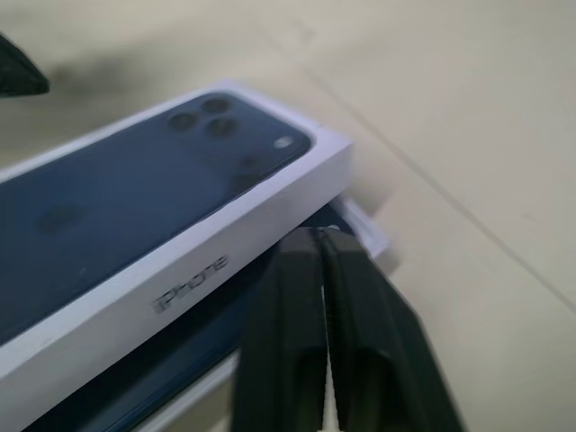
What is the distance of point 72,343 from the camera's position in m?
0.095

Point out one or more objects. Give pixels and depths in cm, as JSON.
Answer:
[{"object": "white box", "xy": [364, 229], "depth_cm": 17.1}]

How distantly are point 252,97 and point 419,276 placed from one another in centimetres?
12.0

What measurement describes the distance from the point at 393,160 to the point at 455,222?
5.2 centimetres

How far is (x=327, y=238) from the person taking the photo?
8.5cm

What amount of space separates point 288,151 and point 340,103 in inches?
4.63

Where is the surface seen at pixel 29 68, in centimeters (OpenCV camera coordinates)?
(-11.7, -6.8, 16.2)

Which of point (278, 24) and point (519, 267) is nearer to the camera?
point (519, 267)

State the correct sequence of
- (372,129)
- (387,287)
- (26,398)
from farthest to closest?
(372,129) → (26,398) → (387,287)

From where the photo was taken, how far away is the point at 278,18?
0.996 feet

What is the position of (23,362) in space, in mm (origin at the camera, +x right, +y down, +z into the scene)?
(-66, 37, 89)

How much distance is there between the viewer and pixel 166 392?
0.120 meters

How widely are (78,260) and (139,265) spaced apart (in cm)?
1.8

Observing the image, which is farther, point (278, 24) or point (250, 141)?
point (278, 24)

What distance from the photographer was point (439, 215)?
0.645 feet

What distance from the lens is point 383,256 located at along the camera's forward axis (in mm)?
176

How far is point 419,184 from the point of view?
209 mm

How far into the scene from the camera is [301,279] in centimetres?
7.0
